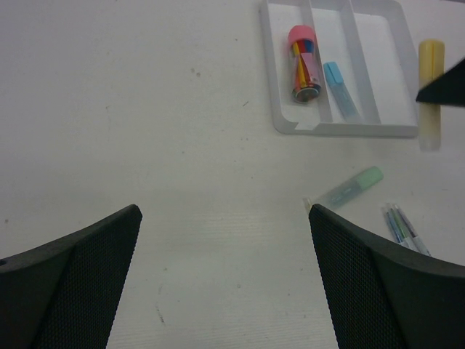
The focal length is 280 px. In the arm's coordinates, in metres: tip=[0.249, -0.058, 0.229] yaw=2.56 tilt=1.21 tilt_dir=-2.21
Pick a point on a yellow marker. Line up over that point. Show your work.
Yellow marker: at (430, 49)
Spot straight below the gripper: (199, 259)
Offset right in the image ≈ 0.202 m
Offset up in the image ≈ 0.181 m
Image right, in the arm's axes = (cos(yaw), sin(yaw)) = (cos(2.56), sin(2.56)) = (-0.836, 0.549)
Image up, in the arm's axes = (-sin(yaw), cos(yaw)) = (-0.549, -0.836)
Move = offset right × image right + offset up × image up = 0.202 × (-0.836, 0.549) + 0.181 × (-0.549, -0.836) = (-0.268, -0.040) m
Target = tip + move = (0.249, -0.058) + (-0.268, -0.040) = (-0.019, -0.098) m
Length of the move = √((-0.268)² + (-0.040)²) = 0.271 m
Lined up before the move (within 0.02 m)? 0.271 ≥ 0.02, so no
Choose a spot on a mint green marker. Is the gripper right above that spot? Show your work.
Mint green marker: at (339, 195)
Spot straight below the gripper: (199, 259)
Offset right in the image ≈ 0.197 m
Offset up in the image ≈ 0.091 m
Image right, in the arm's axes = (cos(yaw), sin(yaw)) = (cos(2.56), sin(2.56)) = (-0.836, 0.549)
Image up, in the arm's axes = (-sin(yaw), cos(yaw)) = (-0.549, -0.836)
Move = offset right × image right + offset up × image up = 0.197 × (-0.836, 0.549) + 0.091 × (-0.549, -0.836) = (-0.215, 0.032) m
Target = tip + move = (0.249, -0.058) + (-0.215, 0.032) = (0.034, -0.026) m
Length of the move = √((-0.215)² + 0.032²) = 0.217 m
Lined up (within 0.02 m)? 0.217 ≥ 0.02, so no
